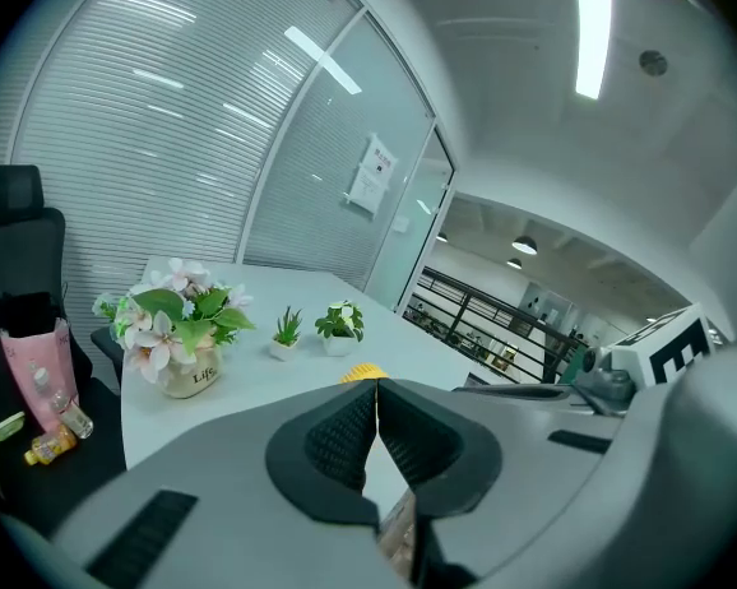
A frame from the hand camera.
Question: From where this photo was taken, how far away is point <231, 392>, in centimeters? Digits only.
Answer: 28

Question: What's the range from the camera to point <375, 292>, in centimeters? Digits only.
Answer: 195

Question: What's the distance from my viewpoint to point <413, 219>, in centimeters? Digits only.
Answer: 192

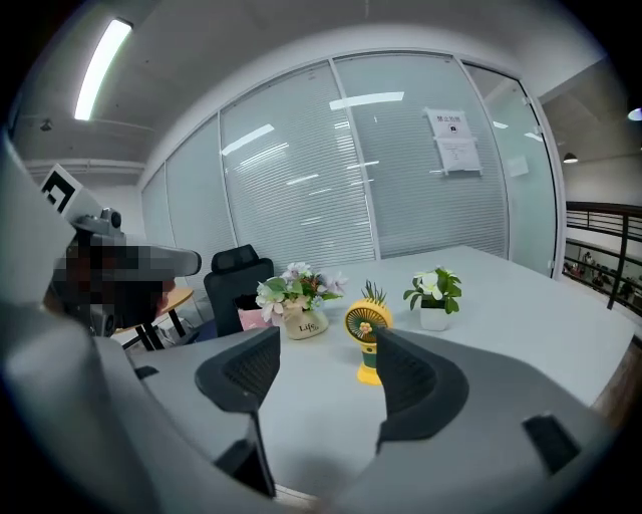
Question: From where this photo was taken, how far away is point <403, 277>, in centimeters? Digits only.
Answer: 61

Question: What's the range from the camera to point <259, 215>, in centimeters? Digits only.
Answer: 108

Question: What's the distance from my viewpoint to point <268, 164>, in centimeters? Digits only.
Answer: 98

